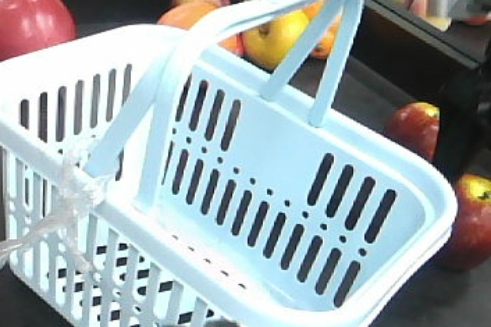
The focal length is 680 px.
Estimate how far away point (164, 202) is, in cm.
58.6
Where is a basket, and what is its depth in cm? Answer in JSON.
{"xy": [228, 198], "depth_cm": 56.6}
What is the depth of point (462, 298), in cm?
58.4
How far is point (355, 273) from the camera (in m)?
0.525
